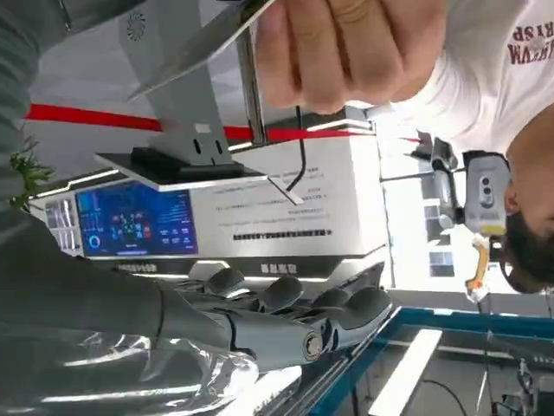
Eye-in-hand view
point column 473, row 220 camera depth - 169.3 centimetres
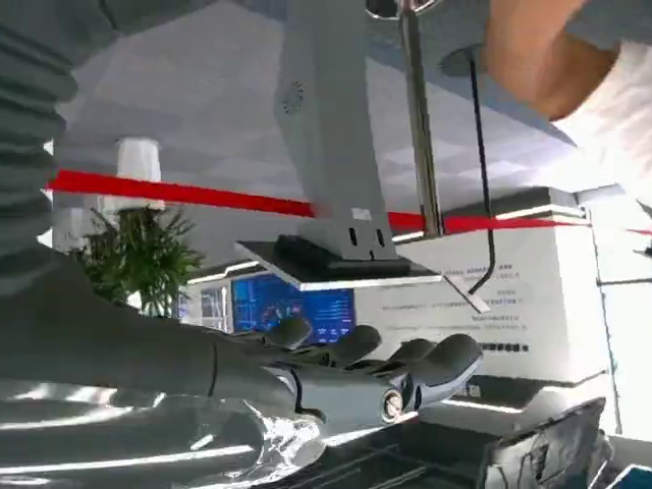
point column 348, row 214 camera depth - 113.9 centimetres
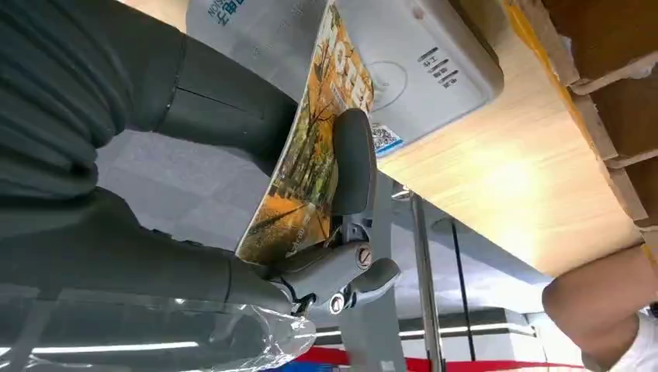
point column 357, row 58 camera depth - 13.5 centimetres
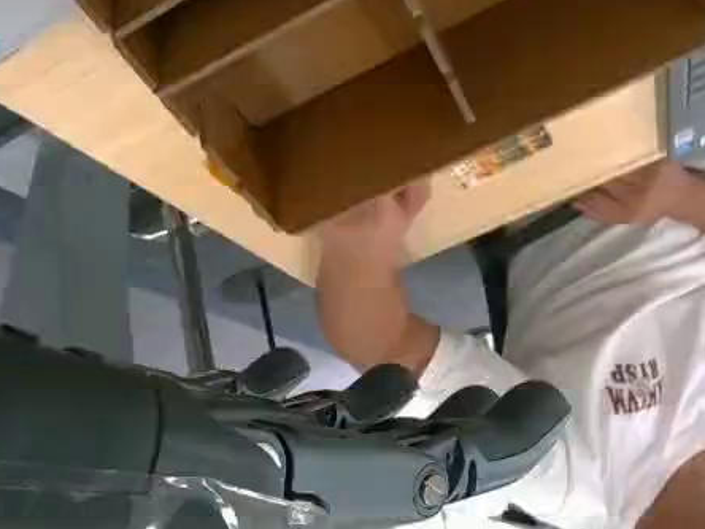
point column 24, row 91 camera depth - 37.5 centimetres
